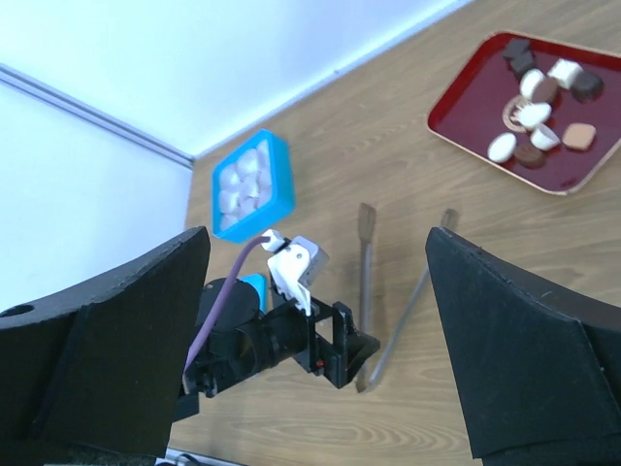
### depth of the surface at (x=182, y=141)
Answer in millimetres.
Roughly 903 millimetres from the viewpoint.

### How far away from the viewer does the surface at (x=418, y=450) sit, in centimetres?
It's about 41.4 centimetres away.

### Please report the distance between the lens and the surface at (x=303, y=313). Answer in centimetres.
It's 40.2 centimetres away.

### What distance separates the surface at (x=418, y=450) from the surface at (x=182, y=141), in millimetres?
My estimate is 791 millimetres.

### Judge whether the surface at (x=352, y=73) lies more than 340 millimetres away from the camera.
Yes.

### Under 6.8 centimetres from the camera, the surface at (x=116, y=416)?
No.

